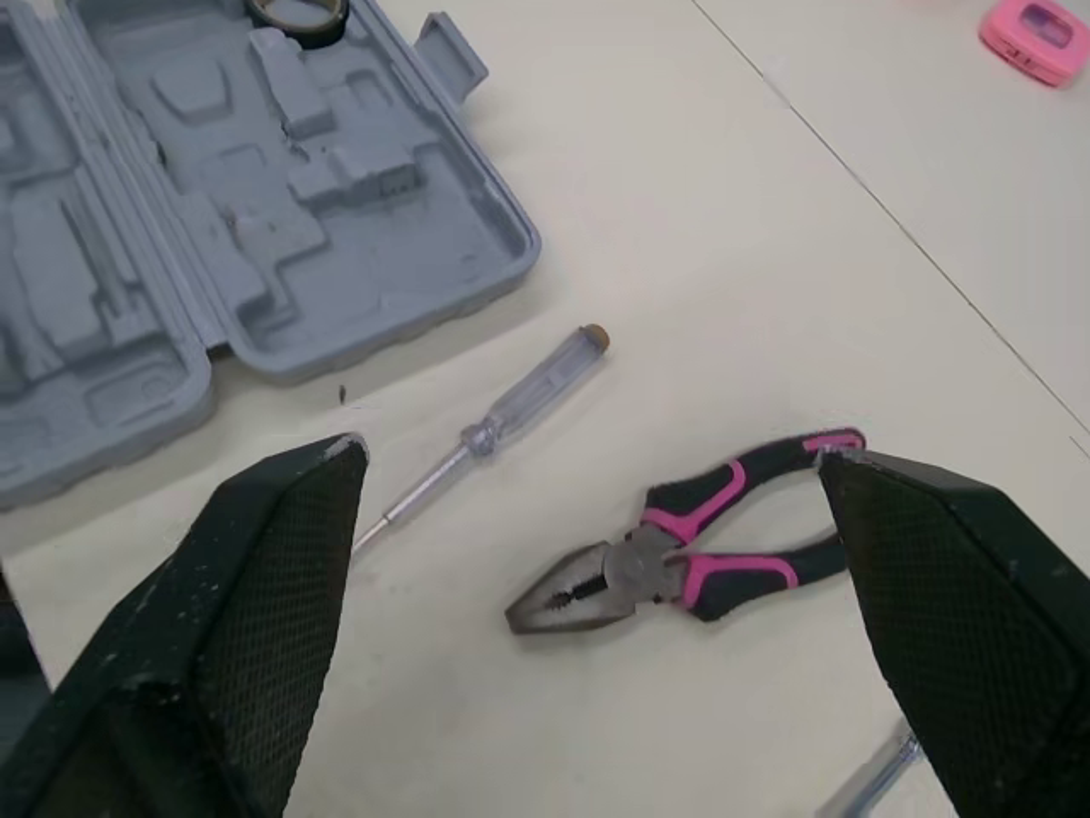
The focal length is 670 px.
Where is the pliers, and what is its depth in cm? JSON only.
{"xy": [596, 587], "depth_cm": 21.9}
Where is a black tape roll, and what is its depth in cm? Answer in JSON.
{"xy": [319, 34], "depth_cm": 28.6}
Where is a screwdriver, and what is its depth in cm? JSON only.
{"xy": [554, 375], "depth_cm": 25.2}
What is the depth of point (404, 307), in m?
0.236
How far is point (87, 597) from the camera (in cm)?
20.0
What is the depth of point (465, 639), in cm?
21.8
